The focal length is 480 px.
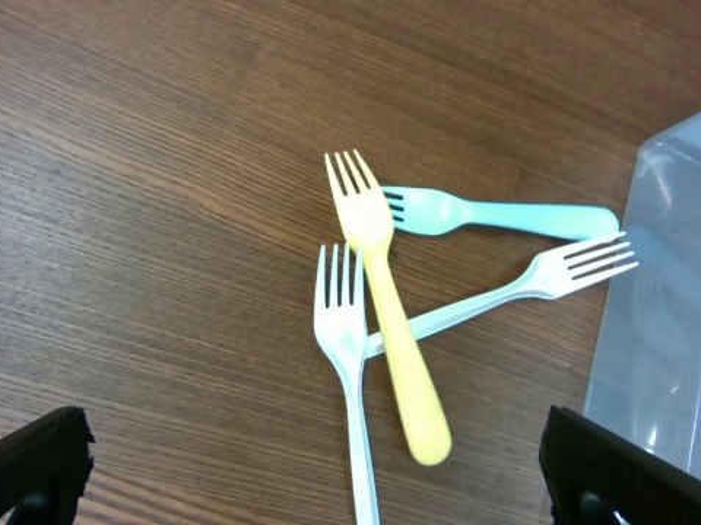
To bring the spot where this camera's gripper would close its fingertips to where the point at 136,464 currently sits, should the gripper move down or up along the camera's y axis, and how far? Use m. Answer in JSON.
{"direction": "down", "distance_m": 0.055}

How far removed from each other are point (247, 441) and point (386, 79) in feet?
0.68

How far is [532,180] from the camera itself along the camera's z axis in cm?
28.7

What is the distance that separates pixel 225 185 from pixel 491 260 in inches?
5.87

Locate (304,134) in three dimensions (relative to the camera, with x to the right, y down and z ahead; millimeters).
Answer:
(-25, -68, 251)

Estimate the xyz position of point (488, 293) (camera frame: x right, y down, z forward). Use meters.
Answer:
(0.074, 0.017, 0.260)

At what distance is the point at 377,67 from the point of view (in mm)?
271

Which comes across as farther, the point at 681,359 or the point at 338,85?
the point at 681,359

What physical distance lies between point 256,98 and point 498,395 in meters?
0.20

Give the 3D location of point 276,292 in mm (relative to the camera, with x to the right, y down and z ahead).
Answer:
(-36, 15, 231)

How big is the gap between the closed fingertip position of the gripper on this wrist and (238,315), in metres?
0.14

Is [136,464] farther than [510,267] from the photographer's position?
No

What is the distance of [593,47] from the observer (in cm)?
32.0

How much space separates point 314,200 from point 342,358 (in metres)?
0.08

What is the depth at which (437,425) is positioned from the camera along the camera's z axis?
0.23m

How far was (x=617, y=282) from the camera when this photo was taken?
289 millimetres

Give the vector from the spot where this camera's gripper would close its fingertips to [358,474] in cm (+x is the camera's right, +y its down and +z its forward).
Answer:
(1.1, 6.6, 12.8)

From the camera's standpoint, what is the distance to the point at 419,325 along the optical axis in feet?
0.81

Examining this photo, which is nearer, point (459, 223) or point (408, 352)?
point (408, 352)

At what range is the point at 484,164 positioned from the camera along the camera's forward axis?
0.28 metres

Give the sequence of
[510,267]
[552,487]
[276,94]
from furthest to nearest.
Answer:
1. [510,267]
2. [276,94]
3. [552,487]

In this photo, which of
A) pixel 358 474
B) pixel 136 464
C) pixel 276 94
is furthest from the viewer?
pixel 276 94

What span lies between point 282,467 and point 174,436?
0.168 feet

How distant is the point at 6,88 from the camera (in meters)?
0.21

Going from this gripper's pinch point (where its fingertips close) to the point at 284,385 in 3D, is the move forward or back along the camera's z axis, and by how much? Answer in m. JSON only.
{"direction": "forward", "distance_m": 0.129}

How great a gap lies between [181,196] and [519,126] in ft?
0.66

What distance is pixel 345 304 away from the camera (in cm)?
23.5
